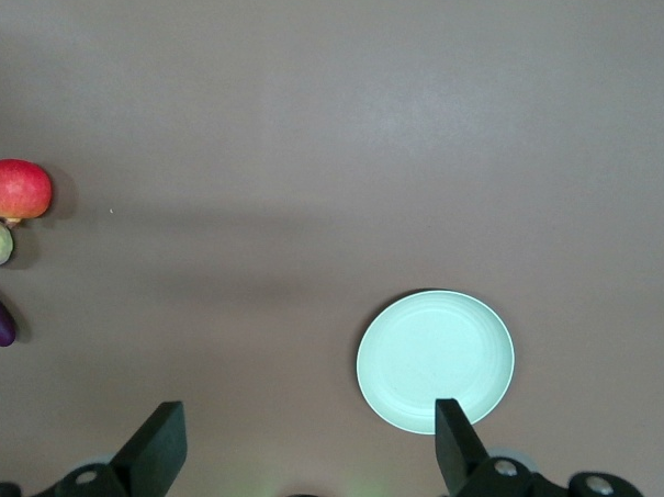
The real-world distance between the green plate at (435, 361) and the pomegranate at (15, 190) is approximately 60.0 cm.
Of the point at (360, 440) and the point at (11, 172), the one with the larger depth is the point at (360, 440).
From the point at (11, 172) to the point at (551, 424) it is 82.8 cm.
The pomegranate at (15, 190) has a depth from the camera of 52.7 cm.
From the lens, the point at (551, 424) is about 64.2 cm away.
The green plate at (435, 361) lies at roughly 61.9 cm from the camera.
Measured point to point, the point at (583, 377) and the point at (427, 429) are 24.7 cm apart.
